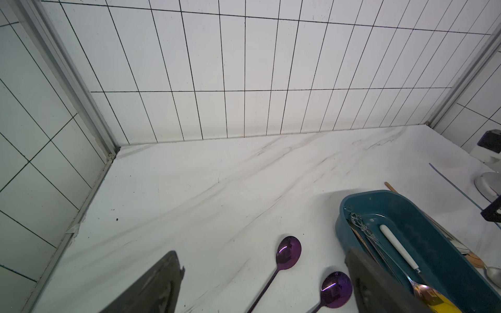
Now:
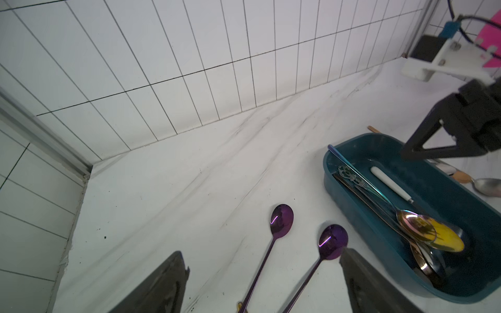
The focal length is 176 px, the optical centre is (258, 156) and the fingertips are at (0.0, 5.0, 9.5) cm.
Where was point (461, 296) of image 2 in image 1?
out of view
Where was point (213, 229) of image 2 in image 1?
[219, 241]
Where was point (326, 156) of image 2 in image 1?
[344, 200]
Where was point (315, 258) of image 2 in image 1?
[315, 301]
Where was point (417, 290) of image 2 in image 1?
out of view
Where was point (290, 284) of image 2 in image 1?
out of view
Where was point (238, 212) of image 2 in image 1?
[247, 231]
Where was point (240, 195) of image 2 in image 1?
[251, 215]
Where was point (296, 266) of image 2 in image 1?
[295, 304]
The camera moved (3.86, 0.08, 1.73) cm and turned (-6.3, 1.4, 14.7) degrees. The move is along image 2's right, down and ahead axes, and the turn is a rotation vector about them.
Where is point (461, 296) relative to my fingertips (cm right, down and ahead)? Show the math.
Same point in image 1: out of view, so can't triangulate
Depth ≈ 18.7 cm
Right of the camera ≈ 21.8 cm
Down from the camera ≈ 14.0 cm
From the fingertips = (right, down, depth) − fingertips = (21.8, 14.0, 18.7) − (0.0, 5.0, 9.5) = (21.8, 9.0, 9.2) cm
Between the fingers? no
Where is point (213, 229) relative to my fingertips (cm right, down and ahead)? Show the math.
Same point in image 1: (219, 241)
Lens distortion: small
With the camera's turn undone = (219, 241) rotated by (6.3, -1.4, -14.7) degrees = (236, 226)
Disparity in x = 236 − 213 = 23 px
Pixels from centre = 236 − 258 = -22 px
Depth = (focal length × move right − pixels from centre × move ahead) / disparity = (176 × 3.86 − (-22) × 1.73) / 23 = (679.36 − (-38.06)) / 23 = 717.42 / 23 = 31.2 cm
Right of the camera ≈ -8.0 cm
Down from the camera ≈ 12.1 cm
From the fingertips = (right, down, depth) − fingertips = (-8.0, 12.1, 31.2) − (0.0, 5.0, 9.5) = (-8.0, 7.1, 21.7) cm
Between the fingers? no
